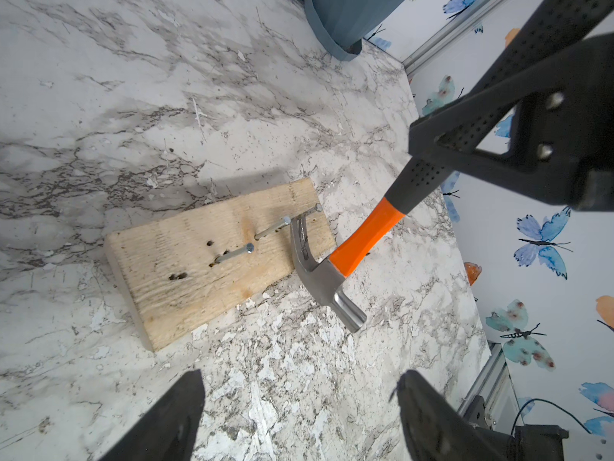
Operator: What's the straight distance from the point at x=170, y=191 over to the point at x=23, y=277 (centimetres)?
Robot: Approx. 11.2 centimeters
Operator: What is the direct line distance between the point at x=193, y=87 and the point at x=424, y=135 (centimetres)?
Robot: Approx. 24.2 centimeters
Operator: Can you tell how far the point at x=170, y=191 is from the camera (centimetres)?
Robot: Approx. 23.1 centimeters
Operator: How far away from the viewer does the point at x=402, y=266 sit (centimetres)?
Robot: Approx. 46.0 centimeters
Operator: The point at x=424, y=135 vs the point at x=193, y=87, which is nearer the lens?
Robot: The point at x=424, y=135
